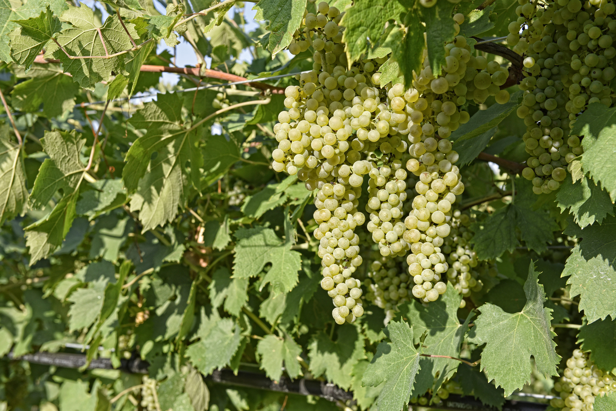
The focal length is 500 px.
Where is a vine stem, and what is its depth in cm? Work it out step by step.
Position in the image: (228, 109)
Endpoints: (186, 130), (270, 97)
Span in the image = √((270 − 186)² + (130 − 97)²) = 90 px
Real span ≈ 9.7 cm
Depth = focal length × real span ÷ span in the image = 500 × 9.7 ÷ 90 = 53.9 cm
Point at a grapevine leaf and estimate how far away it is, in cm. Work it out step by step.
Position in the image: (165, 164)
Endpoints: (152, 227), (169, 93)
Span in the image = √((169 − 152)² + (227 − 93)²) = 135 px
Real span ≈ 15.1 cm
Depth = focal length × real span ÷ span in the image = 500 × 15.1 ÷ 135 = 55.9 cm
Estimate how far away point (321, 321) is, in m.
0.598
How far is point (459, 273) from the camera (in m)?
0.455
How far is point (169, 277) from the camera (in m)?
0.700
